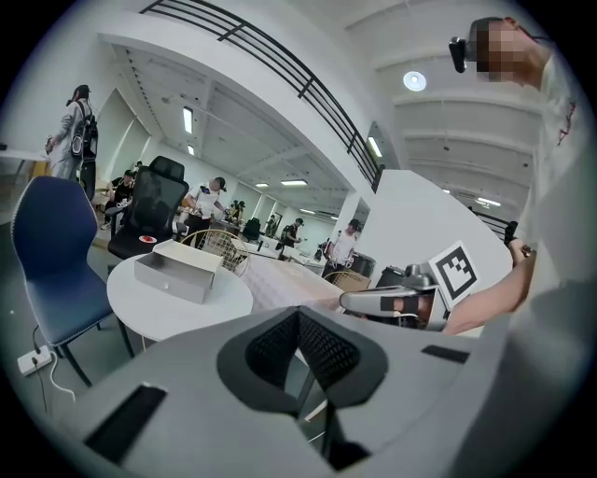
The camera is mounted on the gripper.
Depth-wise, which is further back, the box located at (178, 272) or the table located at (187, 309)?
box
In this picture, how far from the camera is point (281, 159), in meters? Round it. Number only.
3.04
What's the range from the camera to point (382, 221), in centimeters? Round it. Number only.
322
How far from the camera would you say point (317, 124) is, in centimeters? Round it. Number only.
186
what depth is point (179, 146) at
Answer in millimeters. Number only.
3900
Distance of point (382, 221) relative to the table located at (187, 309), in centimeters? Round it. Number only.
384
